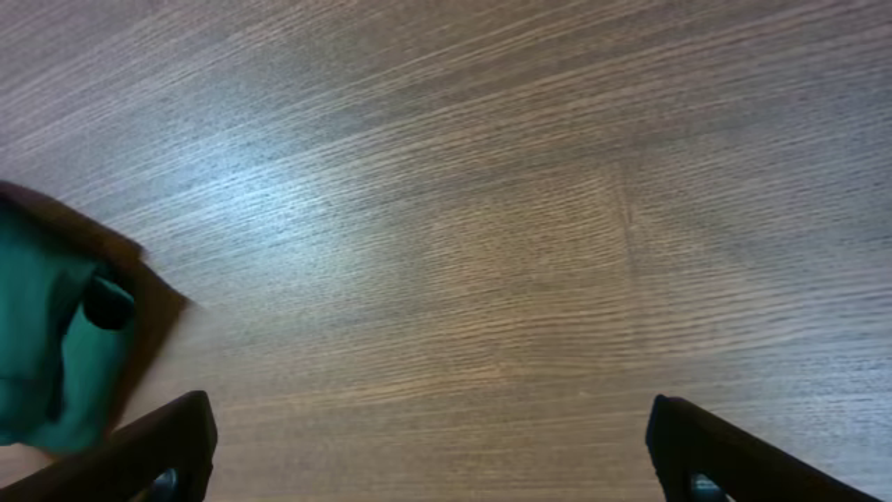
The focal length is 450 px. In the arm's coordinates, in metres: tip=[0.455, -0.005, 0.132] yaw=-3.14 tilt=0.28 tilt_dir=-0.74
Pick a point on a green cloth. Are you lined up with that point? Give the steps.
Green cloth: pixel (66, 307)
Going straight down, the gripper lands at: (500, 253)
Offset right in the picture ≈ -0.277 m
Offset up in the picture ≈ -0.052 m
Picture right, in the arm's axes = (cos(yaw), sin(yaw)) = (cos(-3.14), sin(-3.14)) = (-1.000, -0.002)
Picture up, in the arm's axes = (-sin(yaw), cos(yaw)) = (0.002, -1.000)
Move = offset right * picture right + offset up * picture up = -0.277 * (-1.000, -0.002) + (-0.052) * (0.002, -1.000) = (0.277, 0.053) m
Target = tip + move = (0.455, -0.005) + (0.277, 0.053) = (0.732, 0.048) m
Distance to move = sqrt(0.277^2 + 0.053^2) = 0.282 m
Lined up (within 0.02 m)? 0.282 >= 0.02, so no
